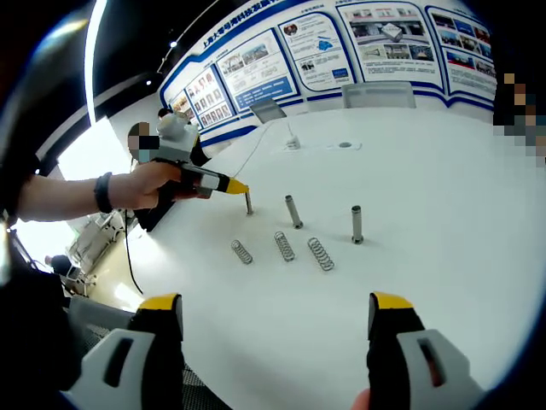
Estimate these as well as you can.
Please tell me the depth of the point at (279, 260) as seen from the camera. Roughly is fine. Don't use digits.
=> two hundred fifty-one millimetres
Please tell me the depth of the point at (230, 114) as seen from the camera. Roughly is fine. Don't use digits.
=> two thousand seven hundred seventy-one millimetres
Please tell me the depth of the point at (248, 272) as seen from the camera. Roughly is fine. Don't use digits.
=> two hundred fifty-one millimetres
